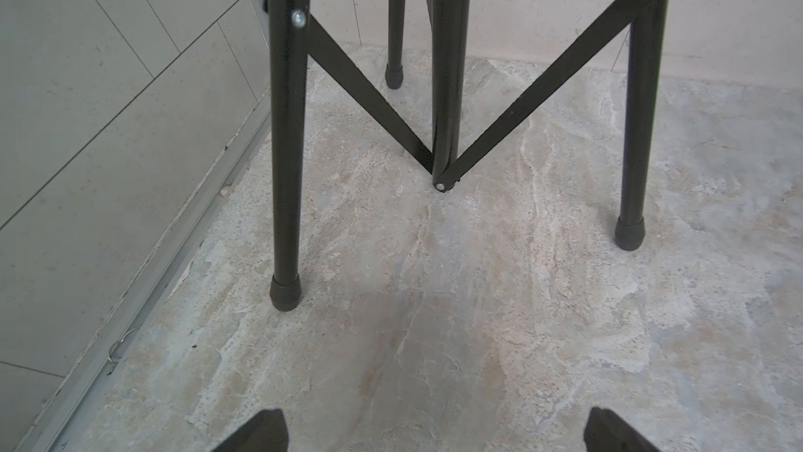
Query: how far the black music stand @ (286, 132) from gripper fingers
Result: about 124 mm
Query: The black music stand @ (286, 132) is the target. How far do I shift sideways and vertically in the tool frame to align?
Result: left by 69 mm, up by 59 mm
